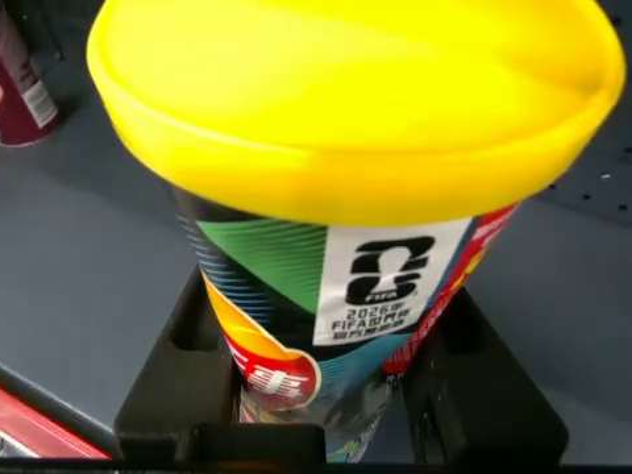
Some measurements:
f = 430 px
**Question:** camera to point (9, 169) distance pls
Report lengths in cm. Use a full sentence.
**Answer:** From the lens, point (9, 169) is about 34.5 centimetres away.

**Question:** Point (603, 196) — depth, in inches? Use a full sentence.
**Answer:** The distance from the camera to point (603, 196) is 13.3 inches.

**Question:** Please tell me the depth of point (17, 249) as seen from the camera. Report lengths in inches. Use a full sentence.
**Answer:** The distance between the lens and point (17, 249) is 11.7 inches.

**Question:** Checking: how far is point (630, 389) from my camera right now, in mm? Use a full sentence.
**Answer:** In camera coordinates, point (630, 389) has a depth of 270 millimetres.

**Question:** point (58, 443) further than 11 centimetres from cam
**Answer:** Yes.

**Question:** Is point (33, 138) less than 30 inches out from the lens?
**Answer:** Yes.

